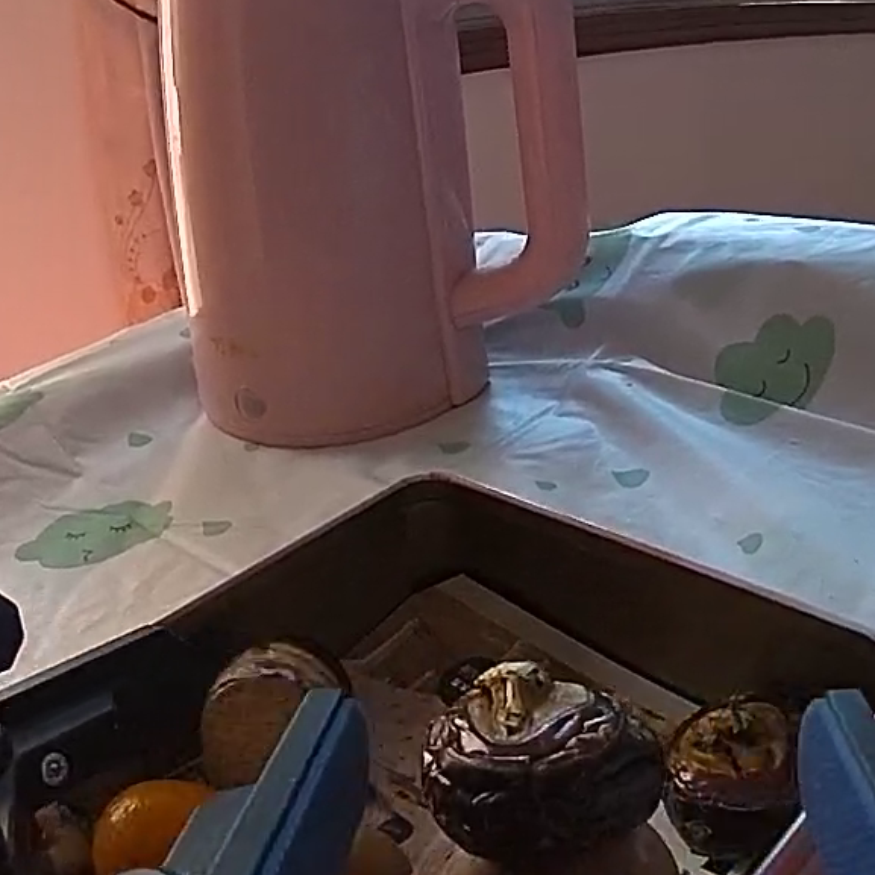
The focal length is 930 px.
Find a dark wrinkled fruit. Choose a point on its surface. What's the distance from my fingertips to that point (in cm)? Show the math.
Where the fingertips would meet: at (585, 723), depth: about 12.9 cm
Dark wrinkled fruit: at (537, 766), depth: about 13.2 cm
Ahead = object depth - fingertip depth = 13.2 - 12.9 = 0.3 cm
Right of the fingertips: about -0.7 cm
Down from the fingertips: about 0.7 cm
Straight-line distance = sqrt(ahead^2 + right^2 + down^2) = sqrt(0.3^2 + (-0.7)^2 + 0.7^2) = 1.0 cm
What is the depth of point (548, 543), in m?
0.240
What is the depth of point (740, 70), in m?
1.352
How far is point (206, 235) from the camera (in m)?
0.361
